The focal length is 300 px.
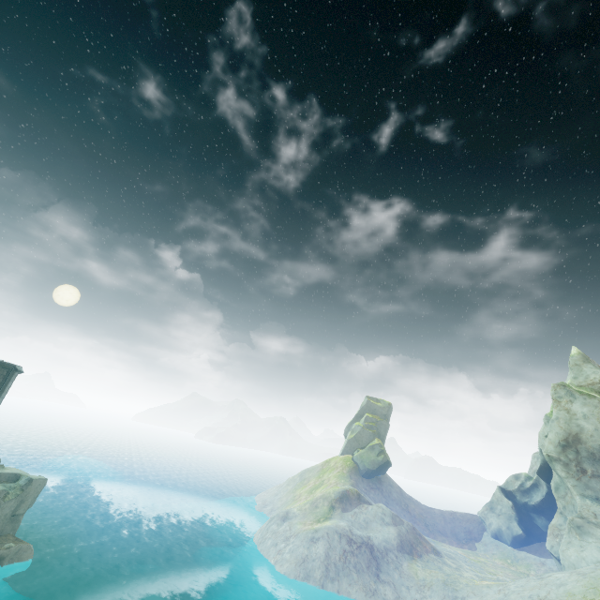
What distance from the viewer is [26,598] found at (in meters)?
27.2

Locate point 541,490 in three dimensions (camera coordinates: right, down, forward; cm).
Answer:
(4001, 3162, 4972)

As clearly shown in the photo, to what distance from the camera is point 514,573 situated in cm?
4062

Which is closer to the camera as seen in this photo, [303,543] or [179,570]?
[303,543]

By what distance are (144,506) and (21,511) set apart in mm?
41029

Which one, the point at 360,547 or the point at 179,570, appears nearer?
the point at 360,547

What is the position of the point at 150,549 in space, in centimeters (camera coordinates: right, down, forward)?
(-2466, 4120, 4947)

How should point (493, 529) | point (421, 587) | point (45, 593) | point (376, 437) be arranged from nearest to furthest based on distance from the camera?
point (421, 587)
point (45, 593)
point (493, 529)
point (376, 437)

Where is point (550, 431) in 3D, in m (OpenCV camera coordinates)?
(33.86, 17.78, 40.50)

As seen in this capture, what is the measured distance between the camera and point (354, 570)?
3278cm

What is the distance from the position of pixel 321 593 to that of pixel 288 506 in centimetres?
2564

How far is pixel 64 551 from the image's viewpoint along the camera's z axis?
44844mm

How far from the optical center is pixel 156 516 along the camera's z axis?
60156 millimetres

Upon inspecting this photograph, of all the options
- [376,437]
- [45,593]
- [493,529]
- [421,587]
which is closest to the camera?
[421,587]

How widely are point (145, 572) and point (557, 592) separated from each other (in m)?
43.7

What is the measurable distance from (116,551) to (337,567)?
3781 cm

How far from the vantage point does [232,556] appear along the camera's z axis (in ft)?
138

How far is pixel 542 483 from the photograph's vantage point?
163 feet

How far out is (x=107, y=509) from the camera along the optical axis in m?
62.2

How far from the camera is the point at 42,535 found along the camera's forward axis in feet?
166

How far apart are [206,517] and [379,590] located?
139ft

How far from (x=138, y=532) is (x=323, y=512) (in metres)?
38.8

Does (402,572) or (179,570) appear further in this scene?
(179,570)
